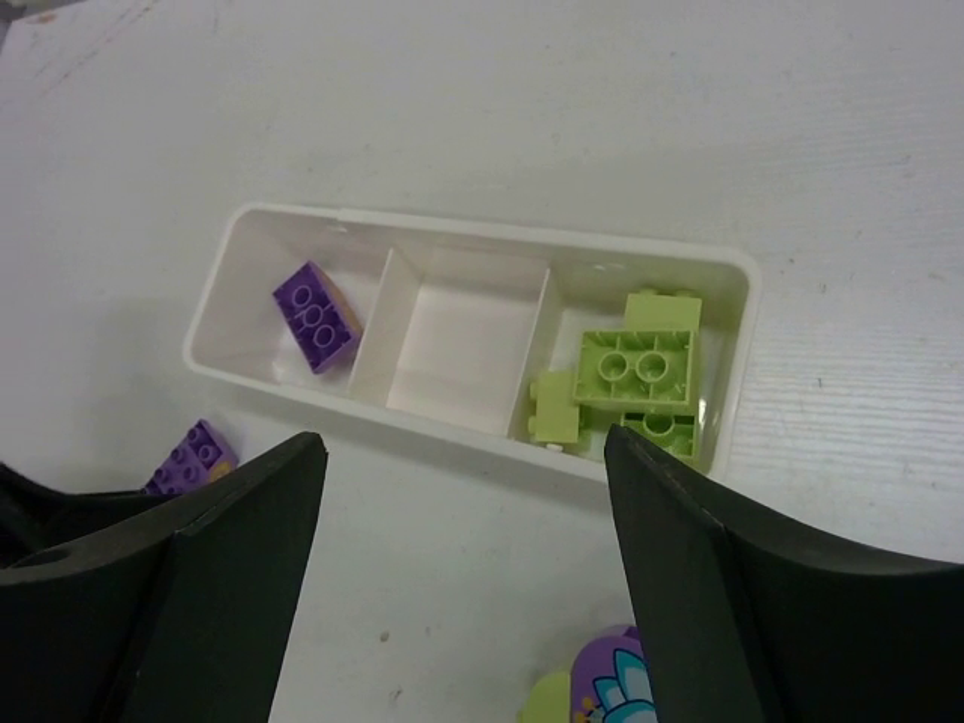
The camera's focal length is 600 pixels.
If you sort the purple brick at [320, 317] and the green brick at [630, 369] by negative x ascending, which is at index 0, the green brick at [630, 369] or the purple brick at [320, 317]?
the green brick
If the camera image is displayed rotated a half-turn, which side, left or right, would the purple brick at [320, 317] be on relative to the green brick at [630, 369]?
right
